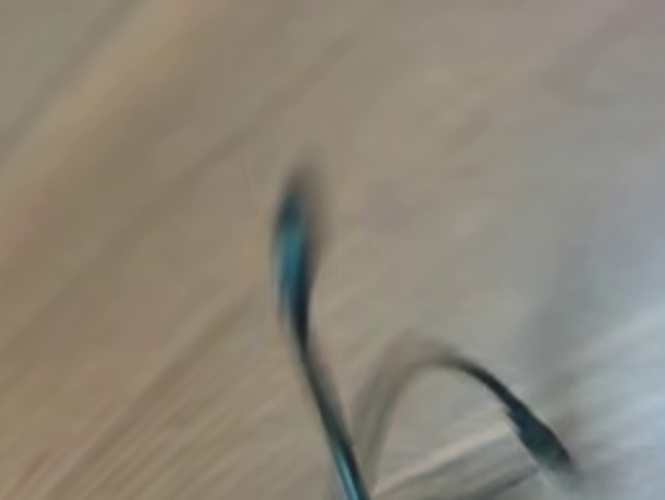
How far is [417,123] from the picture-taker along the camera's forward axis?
39.3cm

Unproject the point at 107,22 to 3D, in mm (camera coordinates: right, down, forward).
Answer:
(-154, -154, 572)

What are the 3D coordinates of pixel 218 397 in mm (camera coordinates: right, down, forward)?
(-57, 74, 411)

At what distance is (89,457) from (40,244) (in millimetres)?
163

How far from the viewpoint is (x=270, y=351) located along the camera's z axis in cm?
40.1

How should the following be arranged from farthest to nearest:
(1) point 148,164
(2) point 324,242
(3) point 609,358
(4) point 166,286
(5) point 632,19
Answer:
(1) point 148,164 > (4) point 166,286 > (2) point 324,242 > (5) point 632,19 > (3) point 609,358

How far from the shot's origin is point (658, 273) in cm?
31.0

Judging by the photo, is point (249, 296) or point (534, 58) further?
point (249, 296)

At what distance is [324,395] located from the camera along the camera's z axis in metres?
0.374

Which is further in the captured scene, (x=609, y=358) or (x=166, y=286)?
(x=166, y=286)

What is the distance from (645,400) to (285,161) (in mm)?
212

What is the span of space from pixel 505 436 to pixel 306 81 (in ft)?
0.701

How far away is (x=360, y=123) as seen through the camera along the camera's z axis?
0.413m

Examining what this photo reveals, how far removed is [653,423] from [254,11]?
313 millimetres

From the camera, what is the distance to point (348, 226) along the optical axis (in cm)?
39.8

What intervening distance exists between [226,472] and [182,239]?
0.448 feet

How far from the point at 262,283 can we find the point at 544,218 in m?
0.142

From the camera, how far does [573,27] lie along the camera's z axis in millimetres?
363

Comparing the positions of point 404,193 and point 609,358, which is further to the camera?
point 404,193

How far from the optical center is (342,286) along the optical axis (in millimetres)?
388

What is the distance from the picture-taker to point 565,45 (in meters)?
0.363

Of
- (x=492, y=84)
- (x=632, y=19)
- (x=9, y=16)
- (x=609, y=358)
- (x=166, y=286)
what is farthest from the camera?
(x=9, y=16)

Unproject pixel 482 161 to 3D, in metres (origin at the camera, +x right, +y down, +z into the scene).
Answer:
(0.061, -0.036, 0.367)
